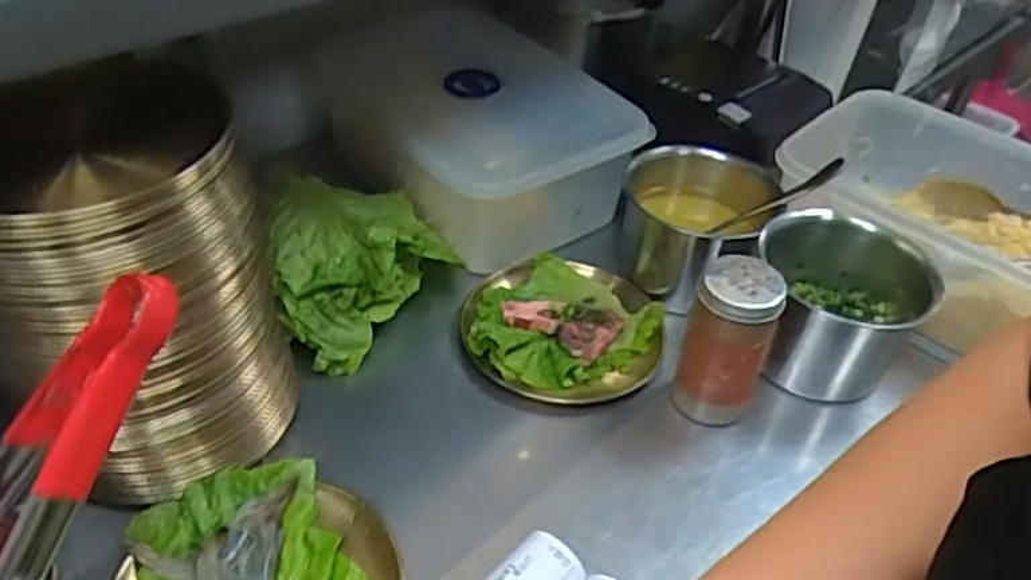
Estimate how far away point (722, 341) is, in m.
0.56
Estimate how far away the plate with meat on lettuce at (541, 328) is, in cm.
67.5
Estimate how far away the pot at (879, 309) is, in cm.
65.0
